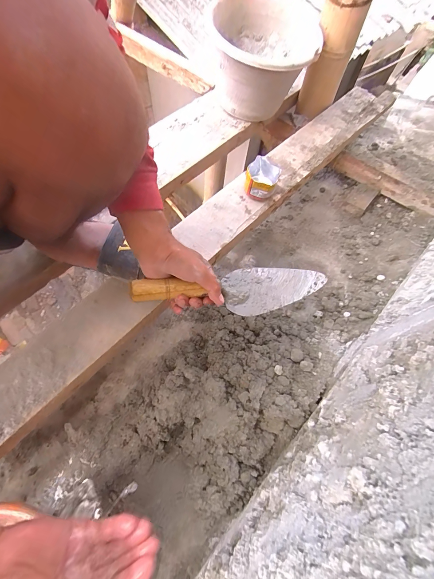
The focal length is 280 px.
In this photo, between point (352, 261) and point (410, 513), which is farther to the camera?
point (352, 261)

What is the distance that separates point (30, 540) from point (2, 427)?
0.206m

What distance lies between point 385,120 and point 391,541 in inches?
43.60

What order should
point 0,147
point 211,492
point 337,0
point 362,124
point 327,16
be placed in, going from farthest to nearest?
point 362,124, point 327,16, point 337,0, point 211,492, point 0,147

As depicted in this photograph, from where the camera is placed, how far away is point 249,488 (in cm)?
45.6

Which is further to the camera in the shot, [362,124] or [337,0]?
[362,124]

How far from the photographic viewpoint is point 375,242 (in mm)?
706

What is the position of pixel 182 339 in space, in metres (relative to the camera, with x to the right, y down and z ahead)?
(-0.076, 0.111, 0.621)

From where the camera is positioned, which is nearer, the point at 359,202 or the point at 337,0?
the point at 337,0

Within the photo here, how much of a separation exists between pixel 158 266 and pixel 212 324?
247 millimetres

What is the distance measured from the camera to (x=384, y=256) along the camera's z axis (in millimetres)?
674

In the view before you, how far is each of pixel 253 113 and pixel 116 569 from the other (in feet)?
2.598

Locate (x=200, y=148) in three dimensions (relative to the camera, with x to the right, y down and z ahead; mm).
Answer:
(-37, -322, 645)

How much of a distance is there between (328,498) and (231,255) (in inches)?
21.95

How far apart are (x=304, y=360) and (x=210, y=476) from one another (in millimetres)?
260

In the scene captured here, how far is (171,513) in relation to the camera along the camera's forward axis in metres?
0.475

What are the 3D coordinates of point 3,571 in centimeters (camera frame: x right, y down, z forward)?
(-16.4, 21.7, 21.7)

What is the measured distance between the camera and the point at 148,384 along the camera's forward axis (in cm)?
57.2

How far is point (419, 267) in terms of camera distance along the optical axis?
20.48 inches

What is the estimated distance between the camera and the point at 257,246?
0.736 meters

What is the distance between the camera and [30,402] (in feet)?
1.347

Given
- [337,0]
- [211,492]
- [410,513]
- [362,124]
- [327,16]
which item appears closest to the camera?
[410,513]

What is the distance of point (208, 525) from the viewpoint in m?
0.455
